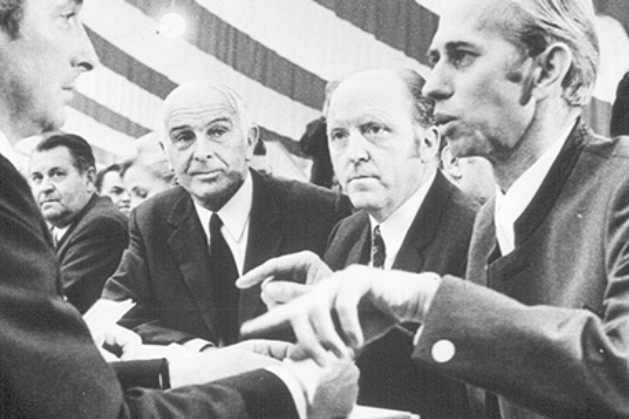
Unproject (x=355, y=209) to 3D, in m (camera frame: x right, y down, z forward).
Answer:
(0.07, 0.00, 1.41)

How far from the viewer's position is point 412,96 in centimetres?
137

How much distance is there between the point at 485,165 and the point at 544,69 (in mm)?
175

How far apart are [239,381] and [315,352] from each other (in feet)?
0.33

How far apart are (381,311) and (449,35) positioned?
50cm

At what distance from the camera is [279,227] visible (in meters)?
1.45

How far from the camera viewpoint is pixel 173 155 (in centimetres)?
147

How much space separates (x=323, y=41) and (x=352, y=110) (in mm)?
168

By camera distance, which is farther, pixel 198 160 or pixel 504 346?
pixel 198 160

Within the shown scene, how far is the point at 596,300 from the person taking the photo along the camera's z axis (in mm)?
1085

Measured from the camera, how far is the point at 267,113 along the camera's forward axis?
1.48 meters

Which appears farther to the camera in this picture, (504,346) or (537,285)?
(537,285)

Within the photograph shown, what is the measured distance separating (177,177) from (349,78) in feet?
1.20

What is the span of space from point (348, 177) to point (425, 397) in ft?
1.32

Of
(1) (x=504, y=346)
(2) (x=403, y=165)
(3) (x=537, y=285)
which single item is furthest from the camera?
(2) (x=403, y=165)

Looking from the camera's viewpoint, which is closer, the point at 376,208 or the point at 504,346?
the point at 504,346

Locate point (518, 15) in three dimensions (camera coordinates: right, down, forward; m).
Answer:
(0.31, -0.29, 1.22)

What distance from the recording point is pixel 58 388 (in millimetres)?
791

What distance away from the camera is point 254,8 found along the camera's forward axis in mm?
1530

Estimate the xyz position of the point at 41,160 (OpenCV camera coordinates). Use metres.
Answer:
(-0.57, -0.10, 1.64)

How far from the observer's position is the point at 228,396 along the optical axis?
91 cm

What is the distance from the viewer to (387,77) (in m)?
1.40

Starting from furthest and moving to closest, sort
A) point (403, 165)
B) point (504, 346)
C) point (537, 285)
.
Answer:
point (403, 165) > point (537, 285) > point (504, 346)
